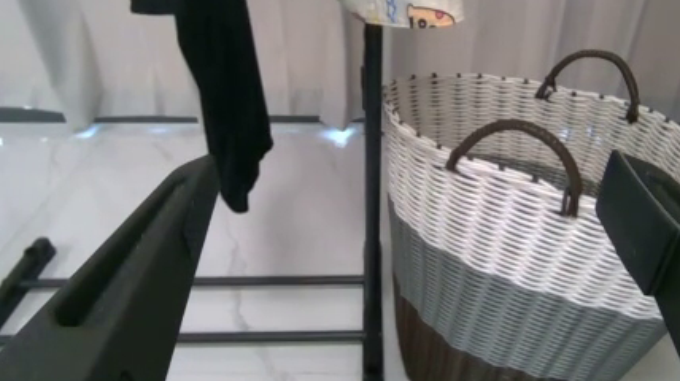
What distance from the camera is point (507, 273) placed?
24.39 inches

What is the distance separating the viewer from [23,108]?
1710 mm

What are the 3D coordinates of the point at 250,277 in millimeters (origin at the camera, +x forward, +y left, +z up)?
(1098, 186, -181)

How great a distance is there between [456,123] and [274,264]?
0.516m

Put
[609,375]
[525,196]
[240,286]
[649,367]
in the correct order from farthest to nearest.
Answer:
1. [240,286]
2. [649,367]
3. [609,375]
4. [525,196]

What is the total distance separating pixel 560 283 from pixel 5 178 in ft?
4.766

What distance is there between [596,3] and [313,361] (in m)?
1.227

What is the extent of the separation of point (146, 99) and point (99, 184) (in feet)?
1.249

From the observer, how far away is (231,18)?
2.134ft

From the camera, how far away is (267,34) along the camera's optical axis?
1.557 metres

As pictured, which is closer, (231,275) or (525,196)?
(525,196)

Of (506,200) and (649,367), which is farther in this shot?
(649,367)

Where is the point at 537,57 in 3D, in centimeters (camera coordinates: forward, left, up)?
(149.3, -59.0, 39.6)

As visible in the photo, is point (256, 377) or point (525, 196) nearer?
point (525, 196)

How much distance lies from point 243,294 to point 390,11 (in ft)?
2.297

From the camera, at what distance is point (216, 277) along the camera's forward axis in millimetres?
1099

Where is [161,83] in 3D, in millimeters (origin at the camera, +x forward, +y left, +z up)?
(1661, 563, 341)

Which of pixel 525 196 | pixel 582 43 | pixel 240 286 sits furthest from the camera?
pixel 582 43

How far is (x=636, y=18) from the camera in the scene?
1415 mm

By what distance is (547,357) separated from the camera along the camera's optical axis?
2.169 feet

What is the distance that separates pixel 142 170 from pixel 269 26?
0.559 meters

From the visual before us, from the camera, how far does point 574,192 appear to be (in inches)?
20.81

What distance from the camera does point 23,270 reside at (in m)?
1.103
